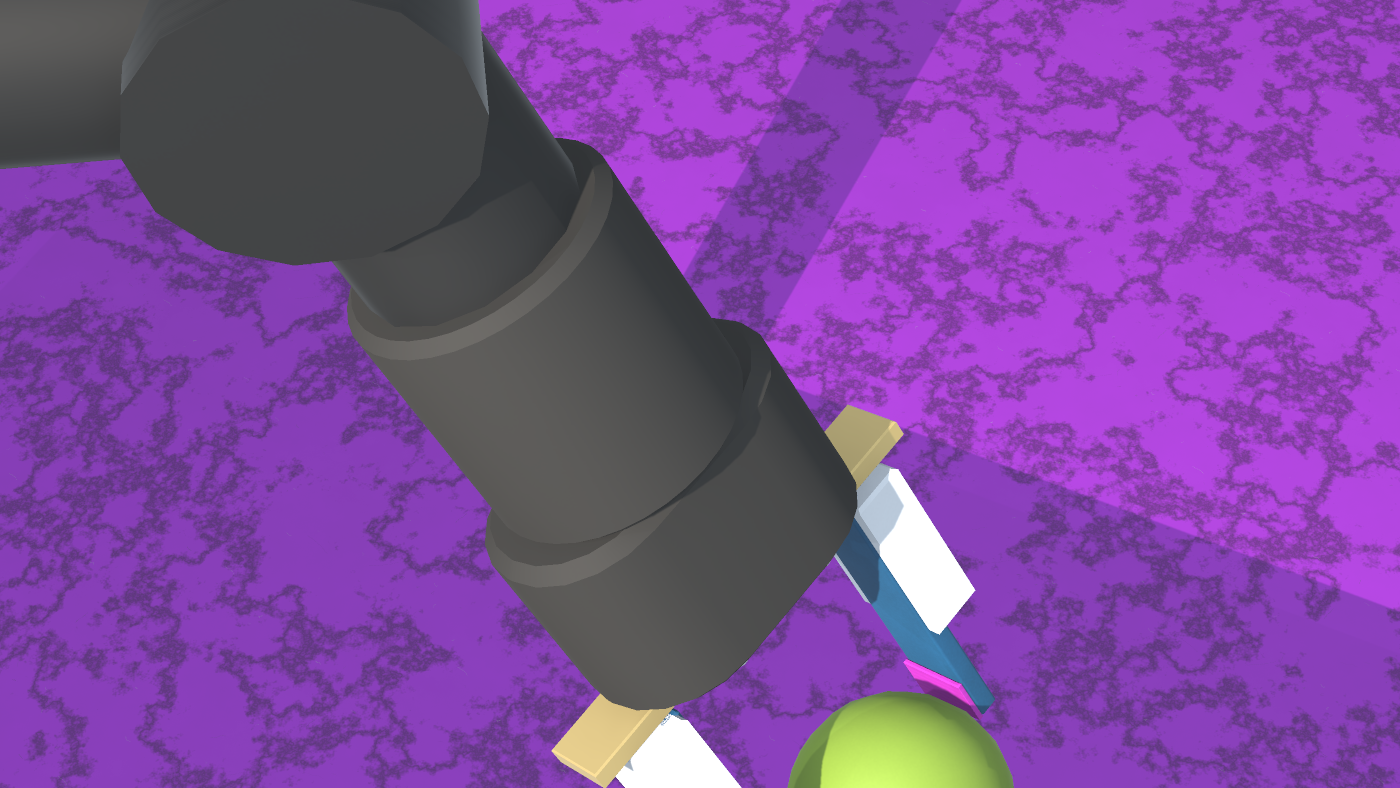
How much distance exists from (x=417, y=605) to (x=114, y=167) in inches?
23.38

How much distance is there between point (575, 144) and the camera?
56.7cm

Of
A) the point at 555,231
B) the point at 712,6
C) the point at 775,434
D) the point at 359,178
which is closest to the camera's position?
the point at 359,178

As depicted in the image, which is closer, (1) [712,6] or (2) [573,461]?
(2) [573,461]

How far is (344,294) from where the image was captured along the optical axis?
211.8 centimetres

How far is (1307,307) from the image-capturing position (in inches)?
81.62

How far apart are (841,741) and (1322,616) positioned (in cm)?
126.6

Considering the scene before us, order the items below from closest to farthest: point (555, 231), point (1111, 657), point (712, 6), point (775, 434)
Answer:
point (555, 231), point (775, 434), point (1111, 657), point (712, 6)

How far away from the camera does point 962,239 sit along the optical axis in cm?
213.9

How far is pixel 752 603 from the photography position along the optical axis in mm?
605

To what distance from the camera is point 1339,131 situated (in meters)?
2.213

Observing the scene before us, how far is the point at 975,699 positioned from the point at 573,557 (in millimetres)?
166

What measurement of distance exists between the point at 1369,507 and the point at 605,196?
1.496 metres

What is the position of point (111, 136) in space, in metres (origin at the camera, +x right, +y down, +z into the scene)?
(-0.120, -0.053, 0.497)

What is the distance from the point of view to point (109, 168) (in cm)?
223.2

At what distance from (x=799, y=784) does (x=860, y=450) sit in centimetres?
10.2

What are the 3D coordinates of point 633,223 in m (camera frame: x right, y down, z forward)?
(-0.015, -0.039, 0.556)

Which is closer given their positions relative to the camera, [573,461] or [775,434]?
[573,461]

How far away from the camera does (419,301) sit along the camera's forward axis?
53.7 cm

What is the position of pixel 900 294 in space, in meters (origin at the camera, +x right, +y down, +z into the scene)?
(0.173, -0.086, 2.098)

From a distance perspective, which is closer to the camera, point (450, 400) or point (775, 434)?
point (450, 400)

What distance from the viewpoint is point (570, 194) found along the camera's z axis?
1.794 feet

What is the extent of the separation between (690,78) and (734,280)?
0.266m
